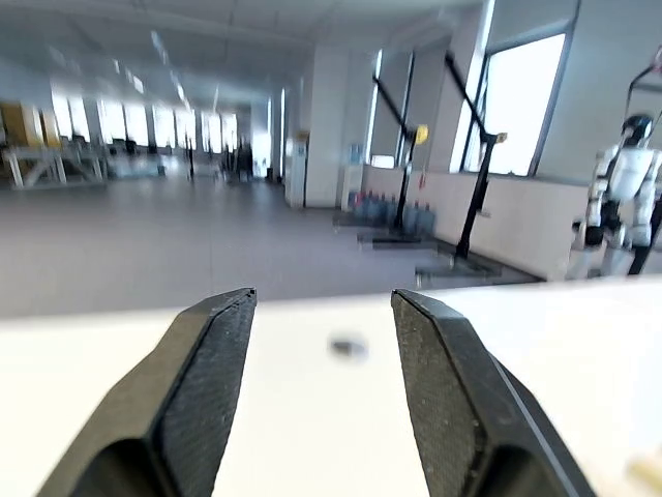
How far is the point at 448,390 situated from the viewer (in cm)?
6.4

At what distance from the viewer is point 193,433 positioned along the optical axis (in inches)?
2.48

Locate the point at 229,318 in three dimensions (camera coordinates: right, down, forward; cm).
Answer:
(-2.6, 1.2, 7.9)

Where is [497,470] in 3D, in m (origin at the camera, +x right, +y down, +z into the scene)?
(0.030, 0.036, 0.056)

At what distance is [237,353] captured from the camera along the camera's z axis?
0.279 ft

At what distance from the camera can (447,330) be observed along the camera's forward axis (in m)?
0.070

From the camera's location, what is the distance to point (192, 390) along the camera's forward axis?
6.3 cm

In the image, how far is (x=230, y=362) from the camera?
0.080 m

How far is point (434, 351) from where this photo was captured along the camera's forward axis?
7.0 cm

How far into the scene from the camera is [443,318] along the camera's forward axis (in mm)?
73

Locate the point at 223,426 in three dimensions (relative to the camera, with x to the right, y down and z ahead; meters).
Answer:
(-0.026, 0.037, 0.076)

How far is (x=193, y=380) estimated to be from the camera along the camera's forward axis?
63mm
